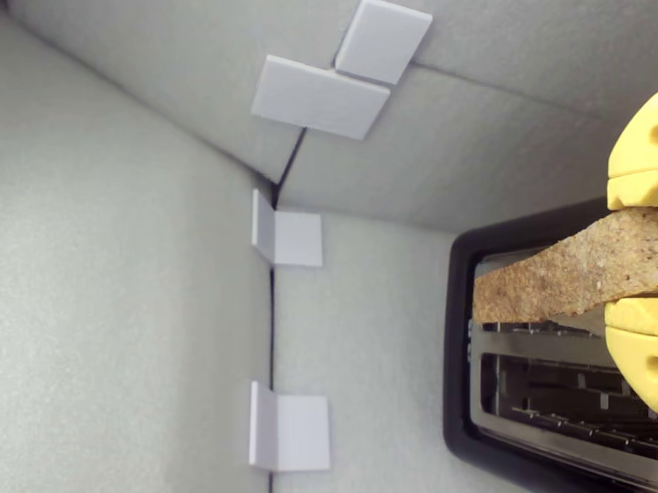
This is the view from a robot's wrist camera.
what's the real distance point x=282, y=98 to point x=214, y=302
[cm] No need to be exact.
21
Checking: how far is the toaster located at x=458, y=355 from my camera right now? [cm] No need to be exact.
54
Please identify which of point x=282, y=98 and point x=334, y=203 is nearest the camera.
point x=282, y=98
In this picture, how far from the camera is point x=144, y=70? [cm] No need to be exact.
46
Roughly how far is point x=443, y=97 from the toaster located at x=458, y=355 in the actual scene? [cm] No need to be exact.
27
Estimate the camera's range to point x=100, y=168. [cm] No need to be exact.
42
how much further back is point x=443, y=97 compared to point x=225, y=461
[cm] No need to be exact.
9
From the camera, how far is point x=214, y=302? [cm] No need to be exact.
48
